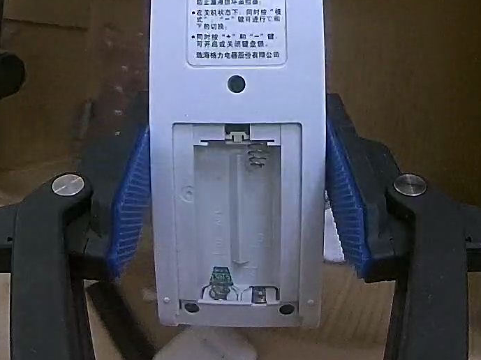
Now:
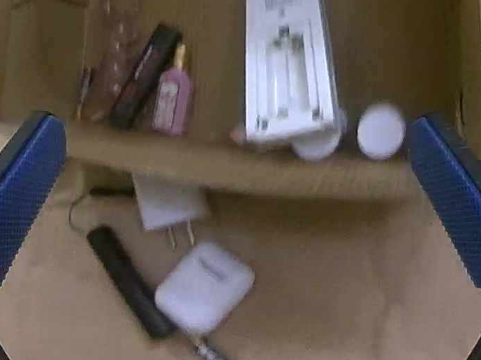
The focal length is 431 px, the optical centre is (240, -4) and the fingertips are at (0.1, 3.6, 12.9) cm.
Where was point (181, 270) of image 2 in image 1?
[181, 344]
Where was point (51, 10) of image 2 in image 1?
[43, 41]
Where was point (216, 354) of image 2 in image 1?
out of view
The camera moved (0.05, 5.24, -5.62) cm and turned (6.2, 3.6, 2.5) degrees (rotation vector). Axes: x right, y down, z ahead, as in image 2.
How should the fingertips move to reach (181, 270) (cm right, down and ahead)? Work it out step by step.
Match in image 1: (181, 344)
Lens distortion: too large to triangulate
Estimated depth ~ 19.5 cm
Right of the camera ~ -3.2 cm
Down from the camera ~ 14.7 cm
From the fingertips = (right, down, depth) - fingertips = (-3.2, 14.7, 19.5) - (0.1, 3.6, 12.9) = (-3.3, 11.1, 6.6) cm
Is that point where the fingertips would close? no
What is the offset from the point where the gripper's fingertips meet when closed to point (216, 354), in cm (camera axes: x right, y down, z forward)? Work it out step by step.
Match in image 1: out of view, so can't triangulate
Estimated depth ~ 18.1 cm
Right of the camera ~ -1.4 cm
Down from the camera ~ 20.3 cm
From the fingertips = (right, down, depth) - fingertips = (-1.4, 20.3, 18.1) - (0.1, 3.6, 12.9) = (-1.5, 16.7, 5.2) cm
Is that point where the fingertips would close? no
